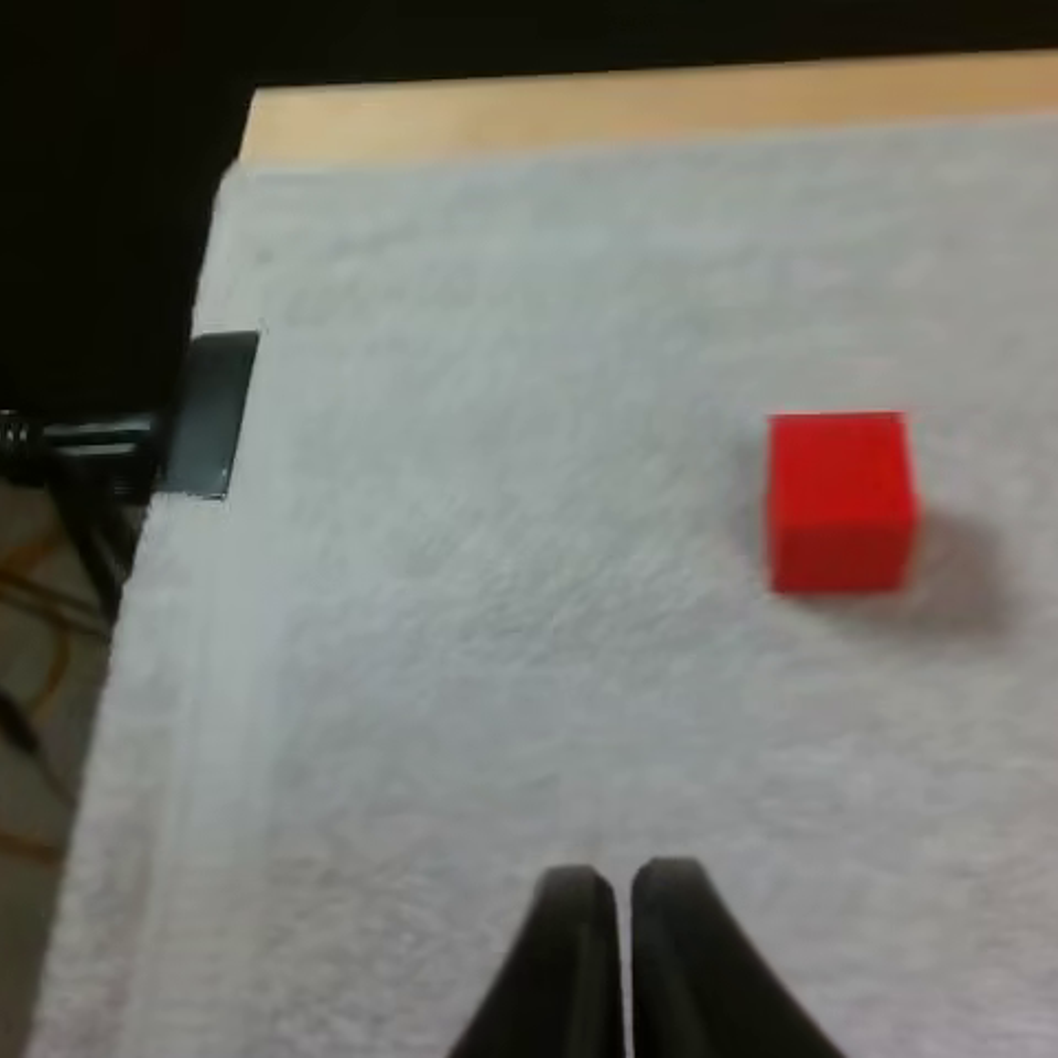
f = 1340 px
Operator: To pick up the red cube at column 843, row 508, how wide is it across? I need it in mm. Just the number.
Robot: 39
